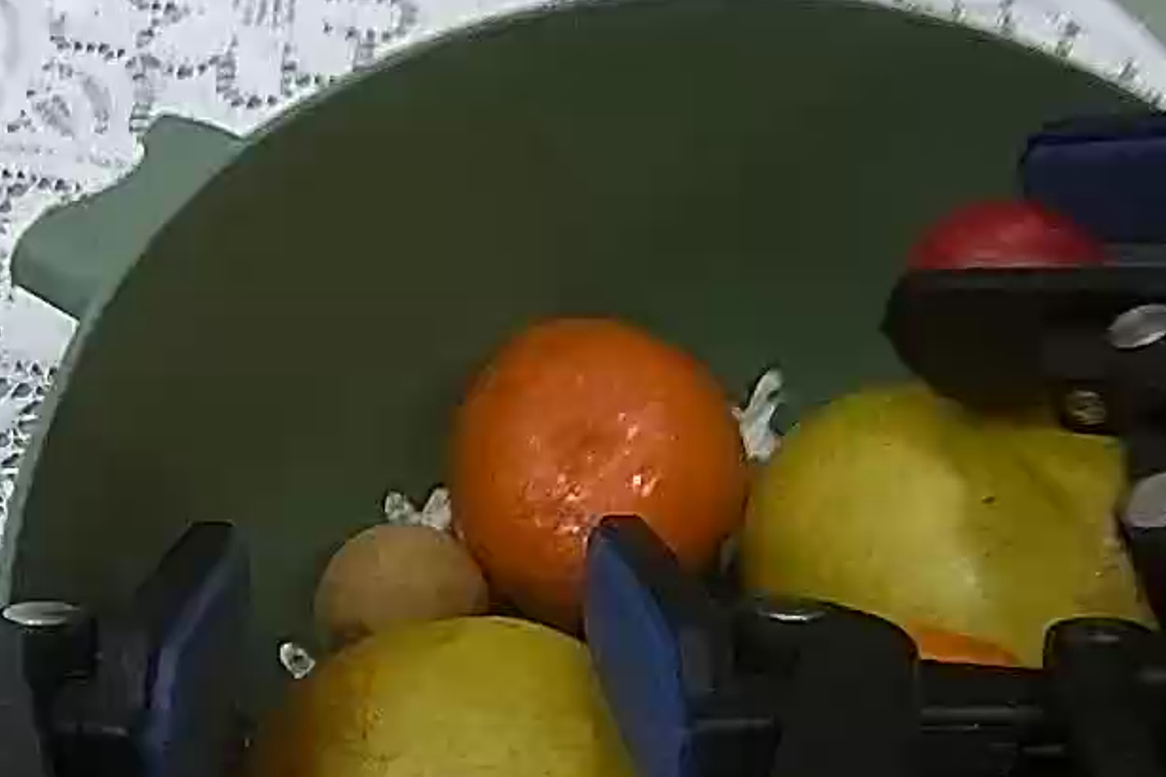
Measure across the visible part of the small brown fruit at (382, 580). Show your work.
Physical size: about 2.4 cm
Opposite edges: (313, 596), (472, 560)
Size in the image = sqrt((472 - 313)^2 + (596 - 560)^2) = 163 px
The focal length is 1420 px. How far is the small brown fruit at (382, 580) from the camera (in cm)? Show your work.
Distance from the camera = focal length * physical size / size in the image = 1420 * 2.4 / 163 = 20.9 cm
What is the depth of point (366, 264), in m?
0.20
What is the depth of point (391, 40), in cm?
32.1
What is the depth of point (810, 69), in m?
0.21
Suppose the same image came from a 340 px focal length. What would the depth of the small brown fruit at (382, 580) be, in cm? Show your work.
Distance from the camera = focal length * physical size / size in the image = 340 * 2.4 / 163 = 5.0 cm
